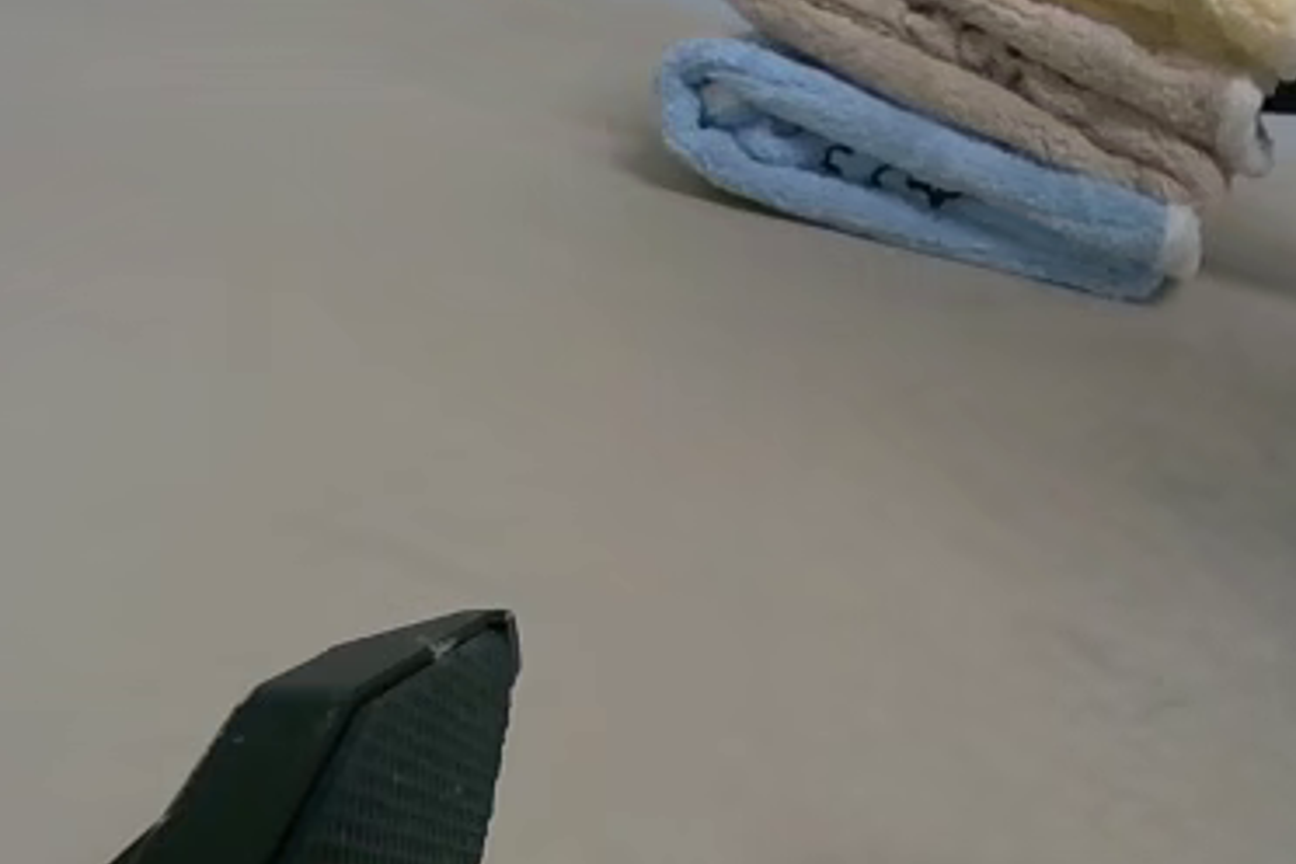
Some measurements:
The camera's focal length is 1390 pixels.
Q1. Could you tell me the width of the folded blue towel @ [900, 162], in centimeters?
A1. 3.2 centimeters

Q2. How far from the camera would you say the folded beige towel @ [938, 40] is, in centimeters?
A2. 34.2 centimeters

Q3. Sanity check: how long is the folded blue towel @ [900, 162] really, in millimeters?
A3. 144 millimeters

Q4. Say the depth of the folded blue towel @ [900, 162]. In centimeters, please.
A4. 35.8 centimeters

